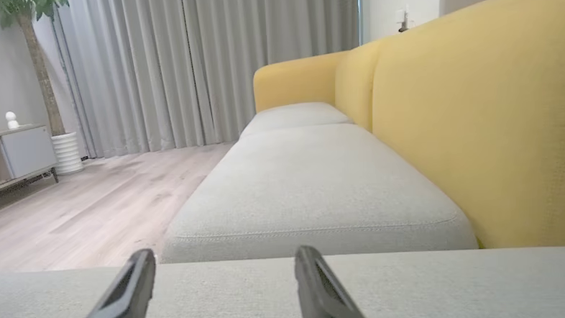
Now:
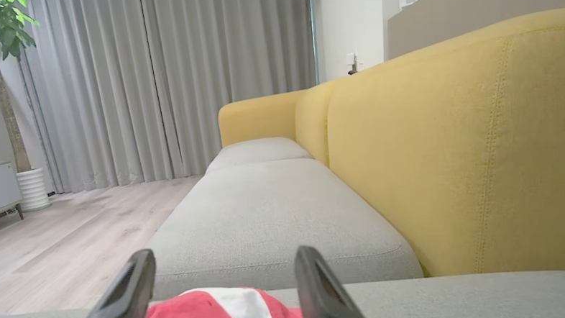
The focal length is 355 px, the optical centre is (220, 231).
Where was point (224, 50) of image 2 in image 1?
[262, 8]
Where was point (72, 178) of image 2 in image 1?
[105, 143]
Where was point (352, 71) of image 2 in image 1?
[402, 29]
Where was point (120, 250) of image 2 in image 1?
[151, 215]
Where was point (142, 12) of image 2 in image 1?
out of view
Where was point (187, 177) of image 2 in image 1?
[219, 143]
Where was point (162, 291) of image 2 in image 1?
[200, 253]
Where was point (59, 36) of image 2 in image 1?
out of view
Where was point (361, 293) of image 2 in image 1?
[418, 262]
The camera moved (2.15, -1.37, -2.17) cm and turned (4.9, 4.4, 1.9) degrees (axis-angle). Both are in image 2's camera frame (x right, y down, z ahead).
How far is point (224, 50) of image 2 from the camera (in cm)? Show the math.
In image 1: (262, 8)
Lens distortion: small
Corrected for the turn = (262, 8) rotated by (-4.9, -4.4, -1.9) degrees = (227, 49)
Shift in x = 227 - 224 = 3 px, too small to triangulate
Depth ~ 336.6 cm
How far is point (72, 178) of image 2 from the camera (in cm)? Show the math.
In image 1: (105, 143)
Lens distortion: small
Corrected for the turn = (105, 143) rotated by (-4.9, -4.4, -1.9) degrees = (74, 177)
Shift in x = 74 - 72 = 2 px, too small to triangulate
Depth ~ 390.2 cm
